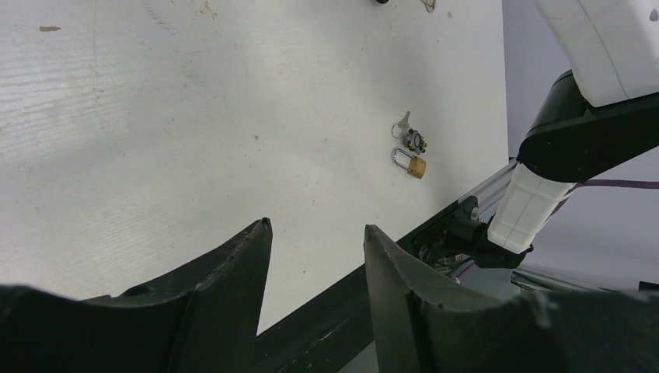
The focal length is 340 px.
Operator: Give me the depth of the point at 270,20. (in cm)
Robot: From the viewpoint of this photo, the point at 270,20 is 35.8cm away.
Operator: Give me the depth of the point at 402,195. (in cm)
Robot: The camera's distance to the point at 402,195 comes out to 52.9cm.
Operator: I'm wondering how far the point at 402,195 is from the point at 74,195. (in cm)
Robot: The point at 402,195 lies at a distance from the point at 74,195 of about 41.3cm.
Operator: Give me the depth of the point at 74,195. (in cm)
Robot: Looking through the camera, the point at 74,195 is about 27.4cm away.
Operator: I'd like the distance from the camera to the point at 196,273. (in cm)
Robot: The depth of the point at 196,273 is 8.7cm.
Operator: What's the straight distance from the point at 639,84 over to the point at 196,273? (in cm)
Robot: The segment joining the point at 639,84 and the point at 196,273 has a length of 30.0cm.
